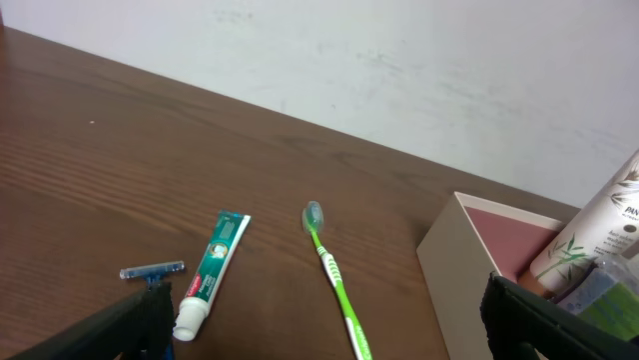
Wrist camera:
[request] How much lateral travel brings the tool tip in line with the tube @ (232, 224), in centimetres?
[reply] 9.1cm left or so.
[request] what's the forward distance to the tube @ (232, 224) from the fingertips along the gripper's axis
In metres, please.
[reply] About 0.206m along the axis.
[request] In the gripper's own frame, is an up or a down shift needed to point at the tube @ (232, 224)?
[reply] Move down.
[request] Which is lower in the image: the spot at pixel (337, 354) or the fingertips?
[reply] In the image, the spot at pixel (337, 354) appears lower than the fingertips.
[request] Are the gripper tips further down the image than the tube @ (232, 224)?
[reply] Yes.
